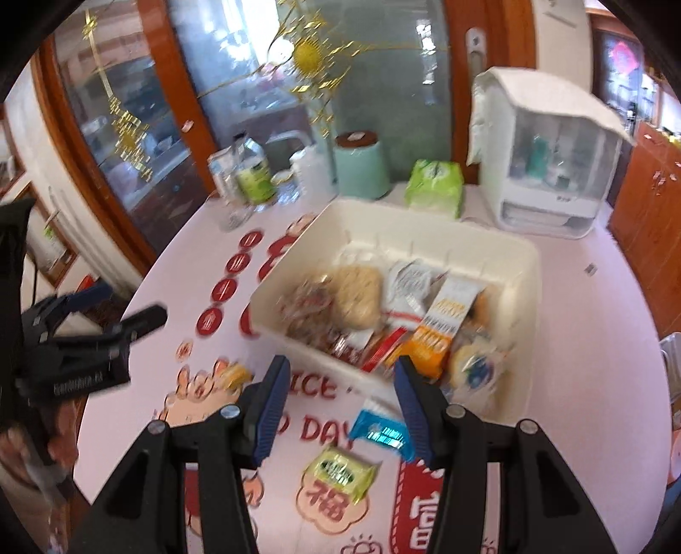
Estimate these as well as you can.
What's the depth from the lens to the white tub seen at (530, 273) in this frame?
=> 276 millimetres or so.
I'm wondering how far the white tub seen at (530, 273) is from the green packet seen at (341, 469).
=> The distance is about 329 millimetres.
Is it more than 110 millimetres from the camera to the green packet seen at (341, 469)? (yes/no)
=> yes
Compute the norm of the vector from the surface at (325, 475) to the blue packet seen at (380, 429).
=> 78 millimetres or so.
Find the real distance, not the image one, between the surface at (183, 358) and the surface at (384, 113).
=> Close to 631 millimetres.
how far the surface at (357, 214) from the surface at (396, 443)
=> I'd say 331 millimetres.
